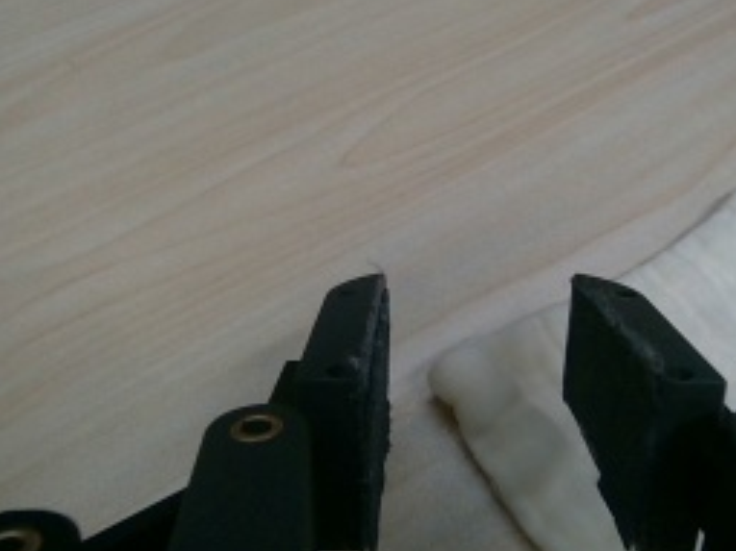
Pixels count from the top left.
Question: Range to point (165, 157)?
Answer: 16.9 cm

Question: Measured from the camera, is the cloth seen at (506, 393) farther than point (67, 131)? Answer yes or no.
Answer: No

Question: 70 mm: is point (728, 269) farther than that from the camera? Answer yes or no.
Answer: Yes

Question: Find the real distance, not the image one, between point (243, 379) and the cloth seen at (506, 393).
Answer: 5.3 cm

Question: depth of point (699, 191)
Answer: 14.4 cm

